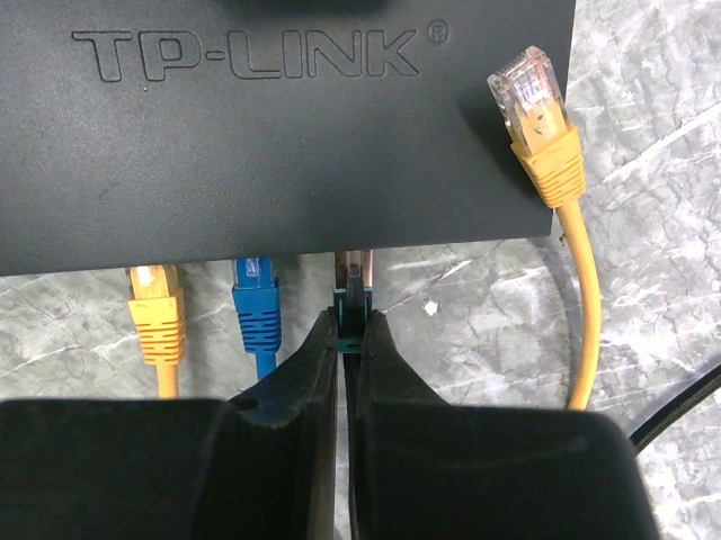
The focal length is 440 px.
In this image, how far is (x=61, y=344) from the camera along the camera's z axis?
0.473 ft

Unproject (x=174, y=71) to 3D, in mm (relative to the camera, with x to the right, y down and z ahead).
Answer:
(-45, -45, 101)

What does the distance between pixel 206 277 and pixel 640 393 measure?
187mm

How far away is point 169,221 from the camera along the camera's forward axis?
0.367 ft

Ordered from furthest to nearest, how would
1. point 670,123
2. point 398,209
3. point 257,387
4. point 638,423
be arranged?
point 638,423, point 670,123, point 398,209, point 257,387

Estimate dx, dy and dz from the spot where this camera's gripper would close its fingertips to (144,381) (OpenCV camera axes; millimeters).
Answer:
(-73, 21, 4)

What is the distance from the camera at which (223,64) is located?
4.00 inches

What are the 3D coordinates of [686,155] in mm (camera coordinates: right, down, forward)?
(114, -40, 158)

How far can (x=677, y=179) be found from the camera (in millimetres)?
160

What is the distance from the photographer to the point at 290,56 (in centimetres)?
10.3

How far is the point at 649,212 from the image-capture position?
0.534 feet

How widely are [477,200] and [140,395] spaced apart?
131 millimetres

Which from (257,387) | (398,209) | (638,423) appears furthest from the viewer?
(638,423)

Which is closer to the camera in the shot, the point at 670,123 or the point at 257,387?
the point at 257,387

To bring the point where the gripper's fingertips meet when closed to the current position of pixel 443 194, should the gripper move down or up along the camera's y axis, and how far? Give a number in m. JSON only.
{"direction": "up", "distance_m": 0.038}

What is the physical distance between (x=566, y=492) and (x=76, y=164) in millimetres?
118

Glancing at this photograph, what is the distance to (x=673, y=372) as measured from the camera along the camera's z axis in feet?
0.632

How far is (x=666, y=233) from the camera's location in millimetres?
167

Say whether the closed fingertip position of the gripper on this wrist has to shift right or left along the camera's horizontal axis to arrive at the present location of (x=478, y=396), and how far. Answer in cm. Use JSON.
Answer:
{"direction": "right", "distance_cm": 5.0}

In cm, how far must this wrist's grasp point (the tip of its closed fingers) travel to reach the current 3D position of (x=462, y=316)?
4.3

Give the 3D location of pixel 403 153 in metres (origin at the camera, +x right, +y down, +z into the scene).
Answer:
(0.009, -0.030, 0.115)

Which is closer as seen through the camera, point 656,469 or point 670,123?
point 670,123

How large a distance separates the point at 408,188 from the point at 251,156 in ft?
0.135

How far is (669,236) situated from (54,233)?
202 mm

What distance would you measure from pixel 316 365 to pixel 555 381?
0.128 meters

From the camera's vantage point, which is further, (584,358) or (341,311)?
(584,358)

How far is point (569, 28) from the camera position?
11.0cm
